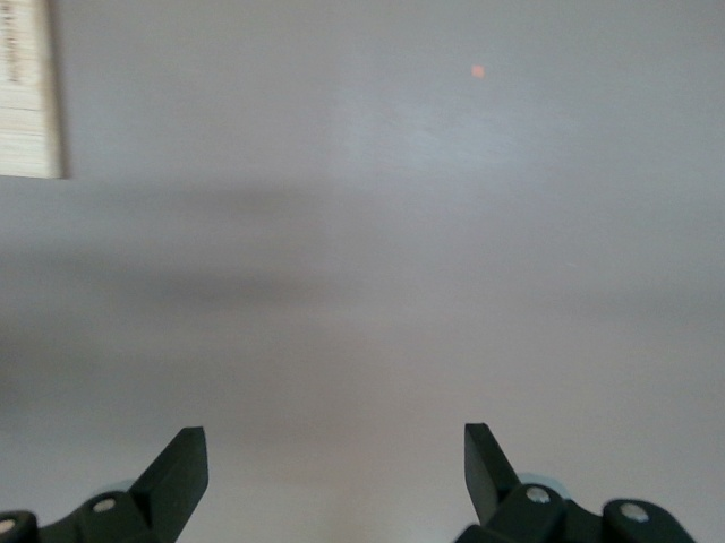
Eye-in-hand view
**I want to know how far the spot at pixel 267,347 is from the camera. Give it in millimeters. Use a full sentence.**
The distance from the camera to the spot at pixel 267,347 is 497 millimeters.

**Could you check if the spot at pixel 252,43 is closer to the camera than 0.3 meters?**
no

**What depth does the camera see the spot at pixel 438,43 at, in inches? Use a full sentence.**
Along the camera's viewing axis, the spot at pixel 438,43 is 16.8 inches out.

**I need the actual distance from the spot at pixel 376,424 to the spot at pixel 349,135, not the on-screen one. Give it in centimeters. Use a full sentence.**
The Euclidean distance from the spot at pixel 376,424 to the spot at pixel 349,135 measures 33.3 centimeters.

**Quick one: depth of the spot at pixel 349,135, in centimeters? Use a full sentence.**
From the lens, the spot at pixel 349,135 is about 44.6 centimeters away.

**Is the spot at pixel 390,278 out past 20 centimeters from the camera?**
yes

